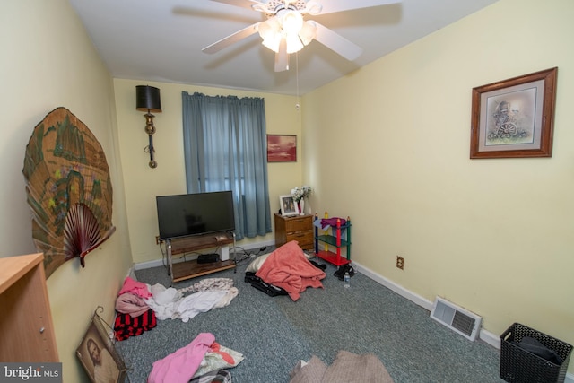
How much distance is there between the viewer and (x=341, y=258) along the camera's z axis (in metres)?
3.16

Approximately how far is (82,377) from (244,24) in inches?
103

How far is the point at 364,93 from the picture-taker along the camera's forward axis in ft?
9.25

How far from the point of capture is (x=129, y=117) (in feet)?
10.2

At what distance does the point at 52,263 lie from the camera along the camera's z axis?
1046 millimetres

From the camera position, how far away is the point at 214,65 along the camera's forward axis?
2701 millimetres

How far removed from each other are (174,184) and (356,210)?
2.54m

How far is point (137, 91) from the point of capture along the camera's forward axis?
2.90 m

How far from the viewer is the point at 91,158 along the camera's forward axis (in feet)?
5.21

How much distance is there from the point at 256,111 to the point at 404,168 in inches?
91.7

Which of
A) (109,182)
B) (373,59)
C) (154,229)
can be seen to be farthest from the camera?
(154,229)

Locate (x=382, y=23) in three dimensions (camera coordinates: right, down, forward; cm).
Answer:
(78, -136, 194)

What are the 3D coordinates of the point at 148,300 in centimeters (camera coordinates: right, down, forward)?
(-136, 106, 234)

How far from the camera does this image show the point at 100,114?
2238 millimetres

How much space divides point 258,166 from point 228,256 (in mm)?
1443

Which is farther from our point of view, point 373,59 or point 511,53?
point 373,59

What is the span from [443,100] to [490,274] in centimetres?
146

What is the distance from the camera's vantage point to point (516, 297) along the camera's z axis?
1.72m

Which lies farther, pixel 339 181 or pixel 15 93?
pixel 339 181

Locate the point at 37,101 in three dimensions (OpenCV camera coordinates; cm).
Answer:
(-115, -41, 111)

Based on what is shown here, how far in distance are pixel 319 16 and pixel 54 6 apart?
5.49ft

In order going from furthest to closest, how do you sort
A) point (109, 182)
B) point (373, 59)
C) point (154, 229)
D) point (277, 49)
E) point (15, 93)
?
point (154, 229)
point (373, 59)
point (109, 182)
point (277, 49)
point (15, 93)

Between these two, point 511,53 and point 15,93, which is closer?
point 15,93
